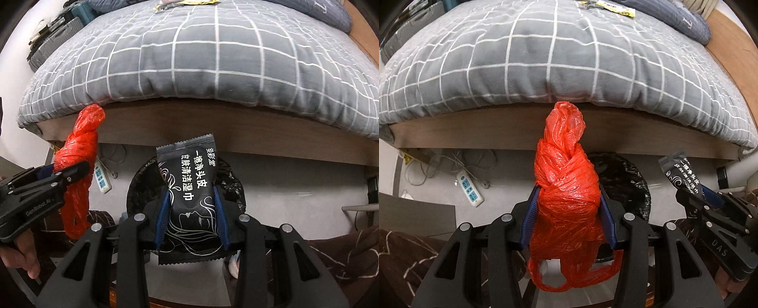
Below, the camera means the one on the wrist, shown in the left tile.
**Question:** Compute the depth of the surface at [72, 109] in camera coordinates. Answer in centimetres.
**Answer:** It's about 21cm away.

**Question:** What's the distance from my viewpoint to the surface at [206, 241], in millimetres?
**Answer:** The depth is 95mm.

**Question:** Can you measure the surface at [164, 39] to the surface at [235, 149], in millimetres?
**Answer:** They're about 281mm apart.

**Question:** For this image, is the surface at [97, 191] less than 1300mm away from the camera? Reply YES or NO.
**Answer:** YES

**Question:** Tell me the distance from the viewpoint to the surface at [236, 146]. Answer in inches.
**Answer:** The surface at [236, 146] sits about 13in away.

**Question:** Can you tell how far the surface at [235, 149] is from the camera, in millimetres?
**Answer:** That's 344mm.

